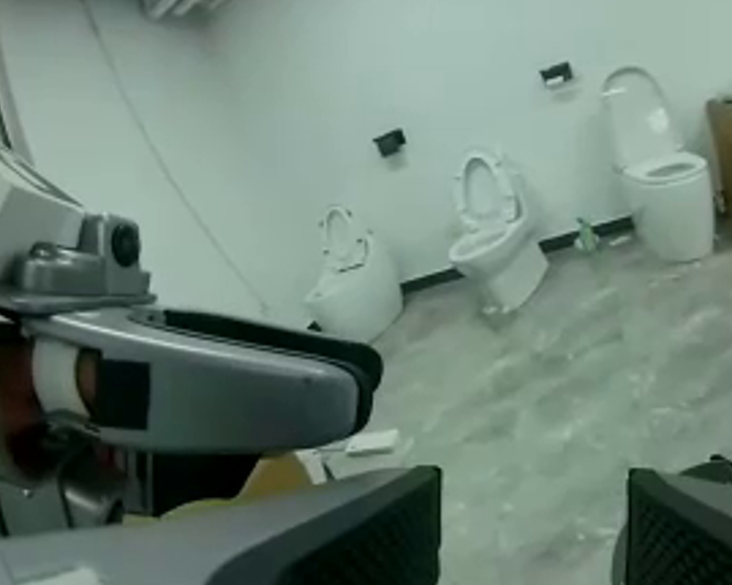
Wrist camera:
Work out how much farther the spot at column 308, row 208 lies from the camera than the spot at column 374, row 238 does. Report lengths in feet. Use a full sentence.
From the viewpoint, the spot at column 308, row 208 is farther than the spot at column 374, row 238 by approximately 1.5 ft.
